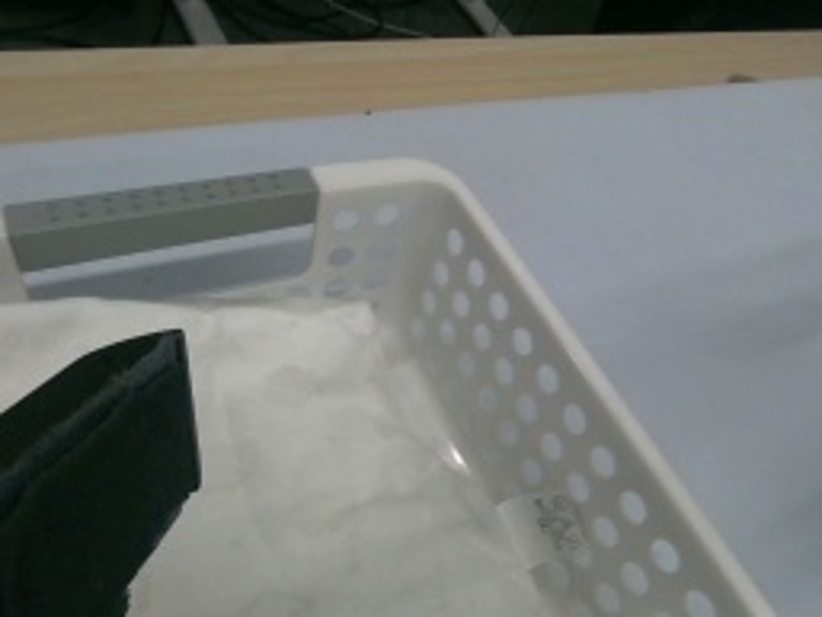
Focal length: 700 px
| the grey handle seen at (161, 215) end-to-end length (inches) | 3.1 |
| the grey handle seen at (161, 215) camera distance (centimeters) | 18.5 |
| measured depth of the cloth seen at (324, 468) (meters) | 0.209 |
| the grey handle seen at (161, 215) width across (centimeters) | 1.7 |
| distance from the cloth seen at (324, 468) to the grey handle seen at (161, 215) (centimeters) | 8.6 |
